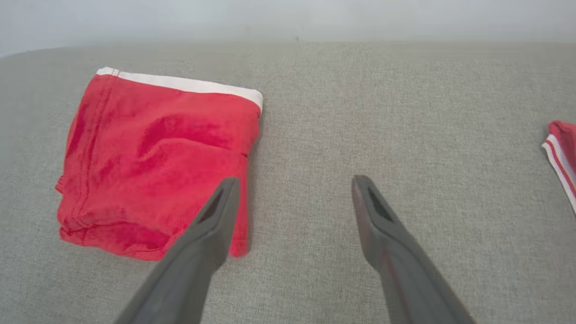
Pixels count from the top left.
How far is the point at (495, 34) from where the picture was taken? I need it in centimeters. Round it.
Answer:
43 centimeters.
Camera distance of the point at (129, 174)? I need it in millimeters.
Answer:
231 millimeters.
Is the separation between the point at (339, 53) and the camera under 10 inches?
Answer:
No.
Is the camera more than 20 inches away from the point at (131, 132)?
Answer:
No.
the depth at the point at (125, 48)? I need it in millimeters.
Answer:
423 millimeters.
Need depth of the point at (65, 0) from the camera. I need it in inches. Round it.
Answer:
21 inches.
